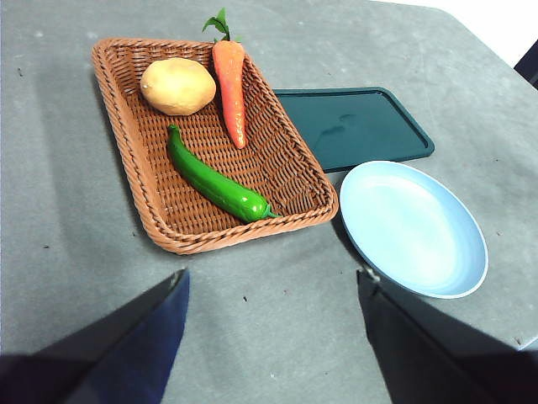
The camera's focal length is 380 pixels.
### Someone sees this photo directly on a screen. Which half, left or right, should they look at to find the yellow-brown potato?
left

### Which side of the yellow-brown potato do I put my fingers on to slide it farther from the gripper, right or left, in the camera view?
right

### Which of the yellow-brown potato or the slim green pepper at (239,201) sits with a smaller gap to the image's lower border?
the slim green pepper

